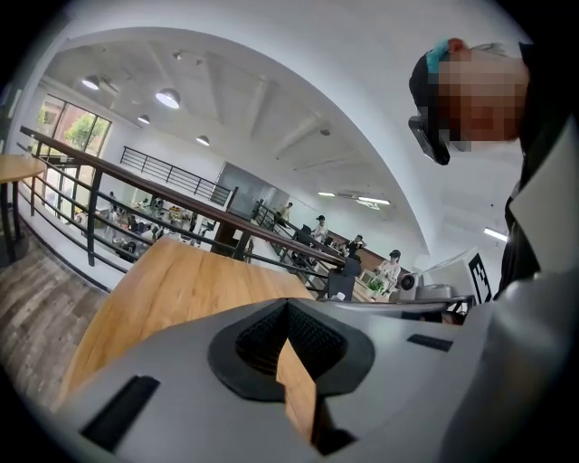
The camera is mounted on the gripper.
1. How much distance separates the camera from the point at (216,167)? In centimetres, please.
508.1
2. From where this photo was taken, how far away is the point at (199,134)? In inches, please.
165.2
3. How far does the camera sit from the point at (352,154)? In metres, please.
3.014
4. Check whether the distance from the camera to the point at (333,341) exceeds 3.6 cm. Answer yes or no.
yes
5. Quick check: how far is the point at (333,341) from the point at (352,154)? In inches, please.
155.2
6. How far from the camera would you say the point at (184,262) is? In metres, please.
0.546
